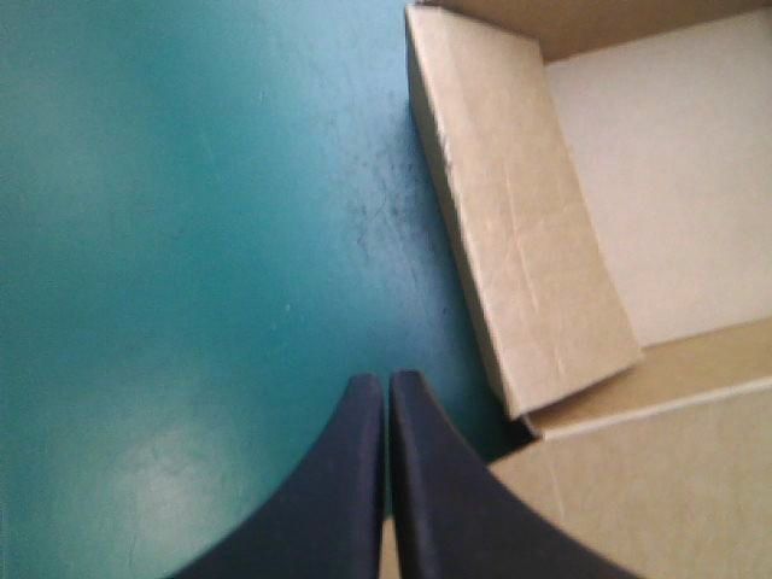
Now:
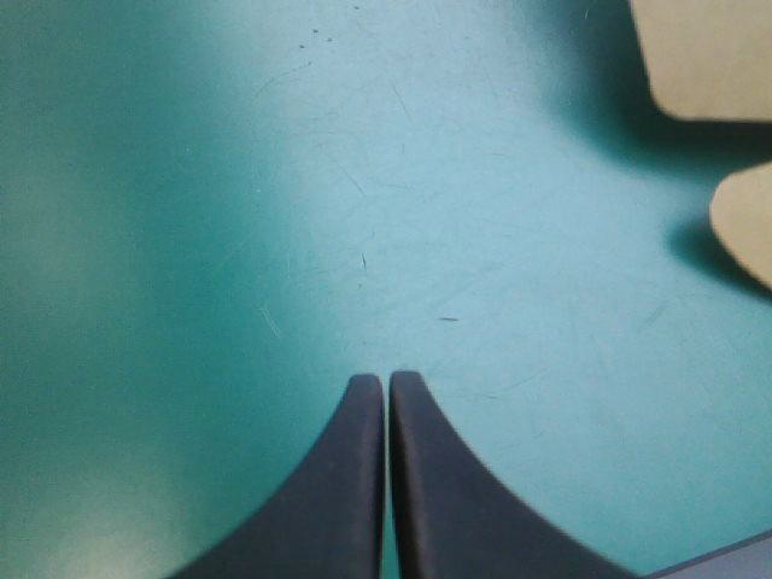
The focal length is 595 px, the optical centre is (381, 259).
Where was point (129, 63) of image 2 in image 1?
[109, 353]
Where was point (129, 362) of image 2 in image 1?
out of view
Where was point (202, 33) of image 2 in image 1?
[176, 314]
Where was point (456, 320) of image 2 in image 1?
out of view
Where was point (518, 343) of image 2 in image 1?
out of view
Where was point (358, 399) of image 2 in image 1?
on the gripper
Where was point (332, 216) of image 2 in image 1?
hidden
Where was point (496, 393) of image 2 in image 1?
out of view
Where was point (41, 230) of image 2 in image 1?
[51, 542]
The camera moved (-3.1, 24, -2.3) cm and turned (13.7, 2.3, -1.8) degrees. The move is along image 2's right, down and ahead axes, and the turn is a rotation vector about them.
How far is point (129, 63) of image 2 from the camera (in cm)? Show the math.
In image 1: (109, 353)
Lens distortion: small
With the camera's turn undone = (109, 353) rotated by (-13.7, -2.3, 1.8) degrees = (54, 501)
Parallax in y = 501 − 63 = 438 px
Pixels from centre = 501 − 259 = 242 px
Depth = (focal length × move down − pixels from centre × move ahead) / parallax = (595 × 24 − 242 × (-2.3)) / 438 = (14280 − (-556.6)) / 438 = 14836.6 / 438 = 33.9 cm
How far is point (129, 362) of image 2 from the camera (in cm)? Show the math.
In image 1: out of view, so can't triangulate
Depth ≈ 28.0 cm
